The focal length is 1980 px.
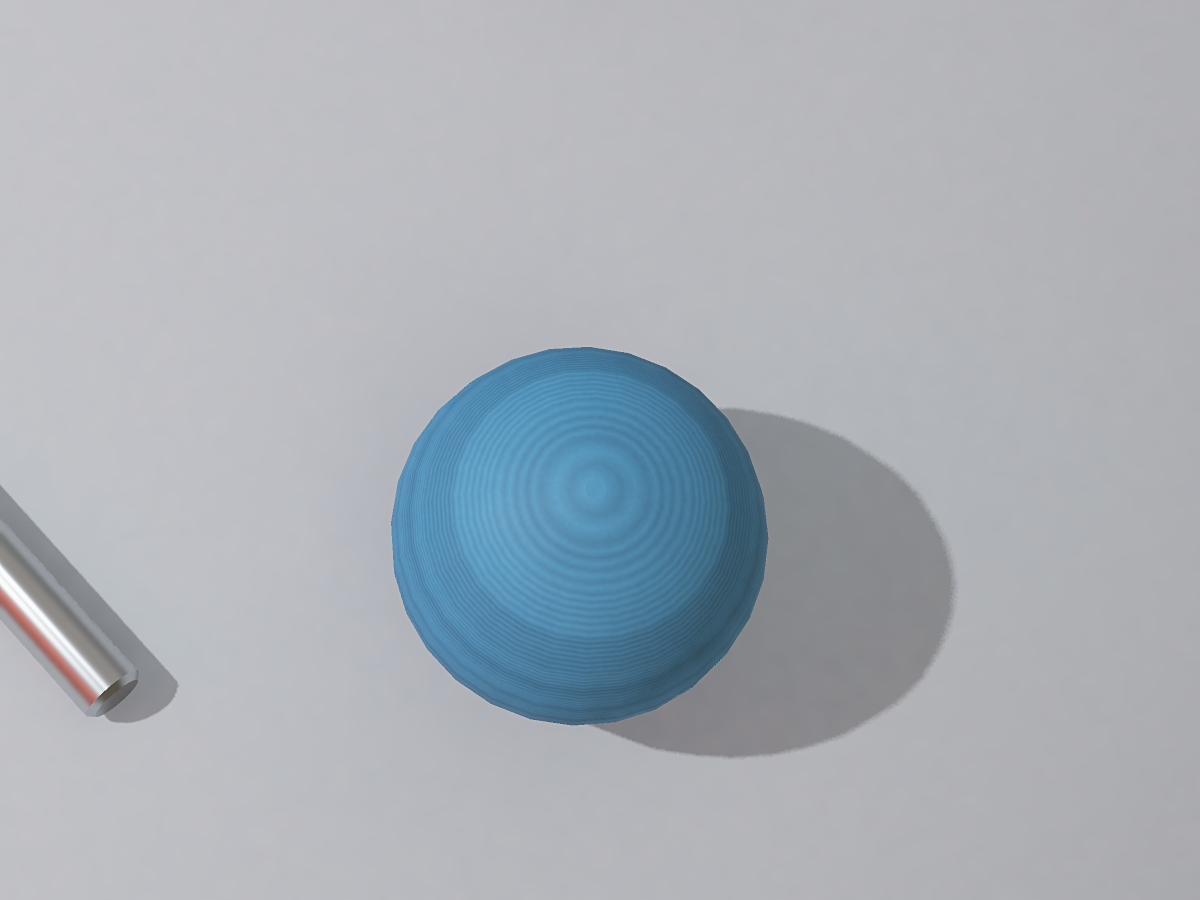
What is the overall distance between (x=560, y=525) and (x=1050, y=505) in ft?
0.347

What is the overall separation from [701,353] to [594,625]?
0.079m

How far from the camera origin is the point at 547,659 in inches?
10.88

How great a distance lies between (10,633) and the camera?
0.316m

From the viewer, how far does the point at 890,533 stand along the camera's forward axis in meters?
0.333

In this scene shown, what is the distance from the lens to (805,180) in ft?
1.146

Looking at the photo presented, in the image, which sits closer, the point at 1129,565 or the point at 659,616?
the point at 659,616

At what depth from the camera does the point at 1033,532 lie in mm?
336

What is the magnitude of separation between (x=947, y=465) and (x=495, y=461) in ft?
0.316

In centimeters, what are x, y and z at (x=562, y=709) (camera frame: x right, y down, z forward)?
(-0.5, 3.7, 28.5)

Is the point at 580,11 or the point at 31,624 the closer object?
the point at 31,624

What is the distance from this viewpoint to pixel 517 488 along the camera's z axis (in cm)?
27.3

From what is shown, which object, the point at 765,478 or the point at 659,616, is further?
the point at 765,478

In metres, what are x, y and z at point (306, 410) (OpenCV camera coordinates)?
(-0.049, -0.007, 0.330)

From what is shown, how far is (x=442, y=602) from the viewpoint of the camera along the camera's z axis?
280 millimetres

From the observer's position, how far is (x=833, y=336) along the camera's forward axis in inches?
13.46

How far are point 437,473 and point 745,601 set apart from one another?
1.90 inches
